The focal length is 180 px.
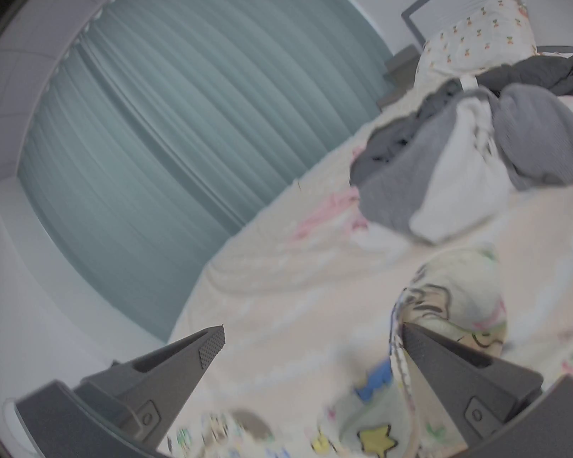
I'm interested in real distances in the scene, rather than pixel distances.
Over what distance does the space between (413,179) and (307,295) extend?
0.626 ft

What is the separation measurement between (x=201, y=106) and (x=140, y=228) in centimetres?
97.8

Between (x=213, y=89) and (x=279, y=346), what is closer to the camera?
(x=279, y=346)

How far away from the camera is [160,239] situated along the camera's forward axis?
4.187 feet

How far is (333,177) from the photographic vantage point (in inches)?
21.26

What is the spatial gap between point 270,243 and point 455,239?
433mm

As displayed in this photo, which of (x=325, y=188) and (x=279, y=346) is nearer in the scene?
(x=279, y=346)

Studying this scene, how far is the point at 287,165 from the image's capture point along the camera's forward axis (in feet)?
3.909

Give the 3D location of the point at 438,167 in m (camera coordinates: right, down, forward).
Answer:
(0.143, -0.060, 0.136)

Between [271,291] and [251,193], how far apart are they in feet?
3.277

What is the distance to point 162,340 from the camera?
5.281ft

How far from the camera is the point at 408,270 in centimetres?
15.2

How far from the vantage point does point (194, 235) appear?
1.290 meters

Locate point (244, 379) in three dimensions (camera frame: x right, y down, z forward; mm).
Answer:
(-63, 204, 206)

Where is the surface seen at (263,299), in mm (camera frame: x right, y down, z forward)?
(-42, 124, 315)

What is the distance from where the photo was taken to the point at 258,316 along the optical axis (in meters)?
0.290

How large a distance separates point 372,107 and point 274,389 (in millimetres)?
1597

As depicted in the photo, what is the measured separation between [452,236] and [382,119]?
31.34 inches

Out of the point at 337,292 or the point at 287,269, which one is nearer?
the point at 337,292

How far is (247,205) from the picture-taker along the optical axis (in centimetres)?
124.8

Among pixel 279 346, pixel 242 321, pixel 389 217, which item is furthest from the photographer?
pixel 242 321

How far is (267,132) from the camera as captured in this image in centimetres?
110.9

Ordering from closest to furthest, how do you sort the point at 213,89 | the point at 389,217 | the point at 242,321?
the point at 389,217, the point at 242,321, the point at 213,89
